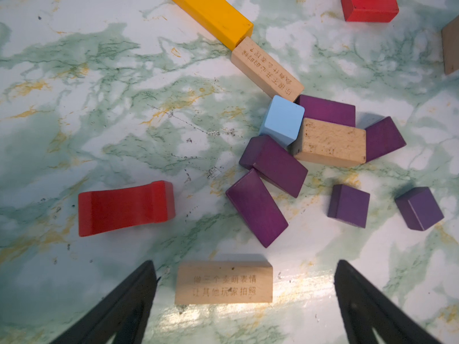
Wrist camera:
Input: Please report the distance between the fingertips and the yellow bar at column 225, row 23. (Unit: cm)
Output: Around 20.3 centimeters.
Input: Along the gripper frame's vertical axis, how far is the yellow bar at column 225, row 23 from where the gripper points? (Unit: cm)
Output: 11.6 centimeters up.
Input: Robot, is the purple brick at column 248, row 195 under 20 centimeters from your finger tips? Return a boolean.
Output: True
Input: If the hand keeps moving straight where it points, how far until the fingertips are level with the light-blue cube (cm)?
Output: Around 9.8 centimeters.
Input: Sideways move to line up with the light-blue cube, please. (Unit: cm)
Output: 3.4 centimeters right.
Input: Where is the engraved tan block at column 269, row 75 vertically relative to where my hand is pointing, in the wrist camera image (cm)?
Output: 7.3 centimeters up.
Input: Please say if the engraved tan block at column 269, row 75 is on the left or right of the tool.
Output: Right.
